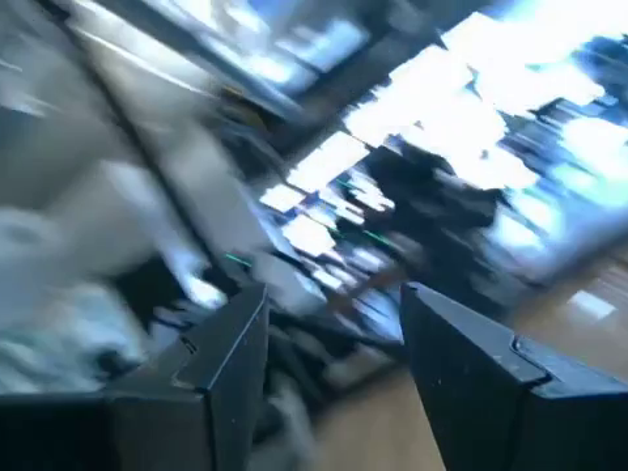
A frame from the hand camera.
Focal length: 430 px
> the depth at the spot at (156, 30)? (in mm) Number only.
2608
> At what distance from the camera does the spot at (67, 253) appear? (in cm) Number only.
306.8
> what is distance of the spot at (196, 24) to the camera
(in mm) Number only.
2735
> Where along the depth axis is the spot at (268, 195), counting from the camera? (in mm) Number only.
3606
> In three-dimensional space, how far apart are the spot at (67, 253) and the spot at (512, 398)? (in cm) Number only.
352.5
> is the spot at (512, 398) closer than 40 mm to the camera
No.
